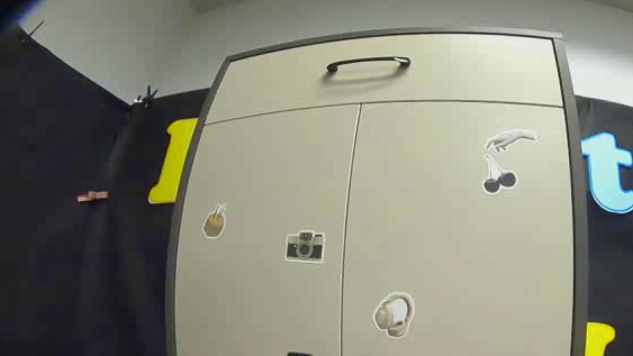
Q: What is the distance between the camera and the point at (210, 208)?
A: 53.6 centimeters
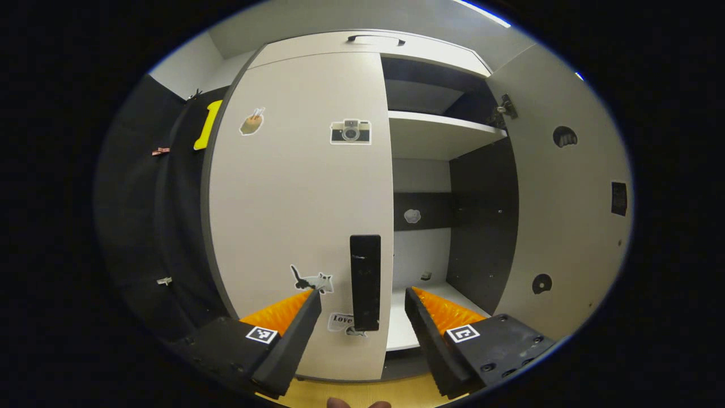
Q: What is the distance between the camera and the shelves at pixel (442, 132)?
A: 28.1 centimeters
